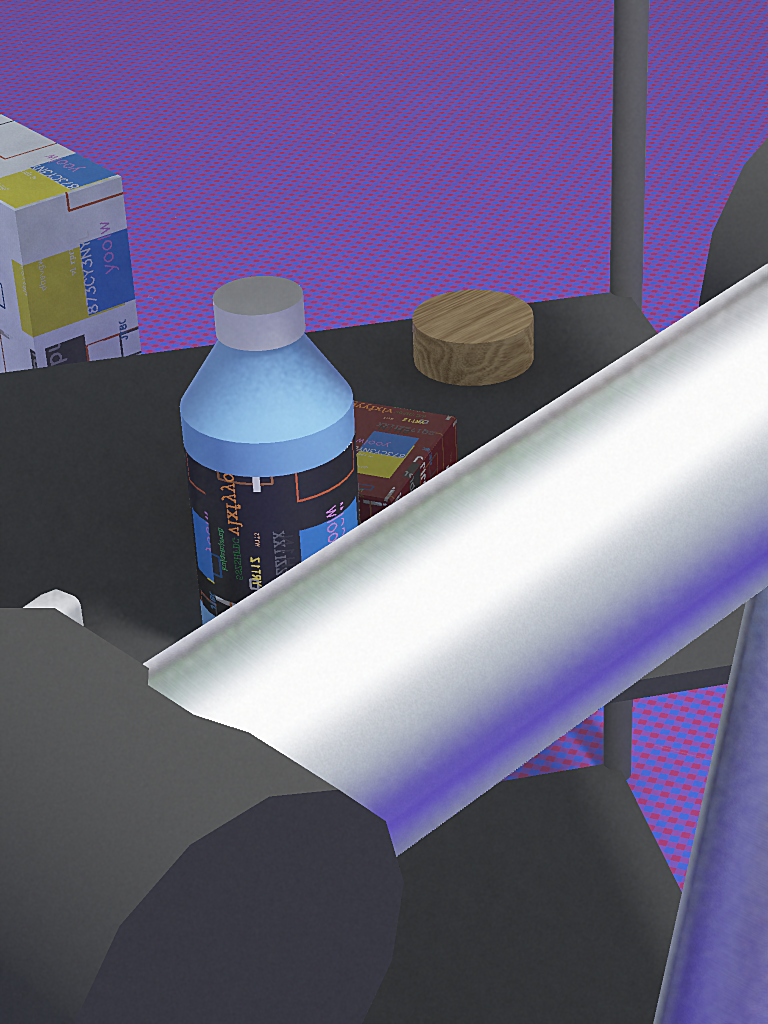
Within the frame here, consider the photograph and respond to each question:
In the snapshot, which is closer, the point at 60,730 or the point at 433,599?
the point at 60,730

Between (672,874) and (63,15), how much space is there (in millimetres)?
1502

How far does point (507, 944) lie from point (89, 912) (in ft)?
2.200

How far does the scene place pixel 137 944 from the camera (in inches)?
14.65

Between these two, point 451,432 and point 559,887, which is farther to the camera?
point 559,887

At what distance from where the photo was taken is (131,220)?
1.802 m

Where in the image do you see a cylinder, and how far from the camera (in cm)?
(473, 337), 90.9 cm

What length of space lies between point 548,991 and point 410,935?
7.6cm

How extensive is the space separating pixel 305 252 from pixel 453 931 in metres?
0.823

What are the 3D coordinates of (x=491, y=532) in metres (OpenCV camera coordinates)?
(0.023, 0.004, 0.444)

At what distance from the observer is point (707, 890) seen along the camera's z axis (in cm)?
58.1

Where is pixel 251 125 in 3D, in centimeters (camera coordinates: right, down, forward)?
(-12.4, -36.2, 198.0)

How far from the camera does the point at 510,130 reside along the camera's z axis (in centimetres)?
194.1

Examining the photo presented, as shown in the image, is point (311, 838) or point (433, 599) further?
point (433, 599)

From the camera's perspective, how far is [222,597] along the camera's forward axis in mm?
736

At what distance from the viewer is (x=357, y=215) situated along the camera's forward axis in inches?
70.49

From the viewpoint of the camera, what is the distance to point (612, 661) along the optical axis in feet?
1.480

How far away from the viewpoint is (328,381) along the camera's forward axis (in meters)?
0.710
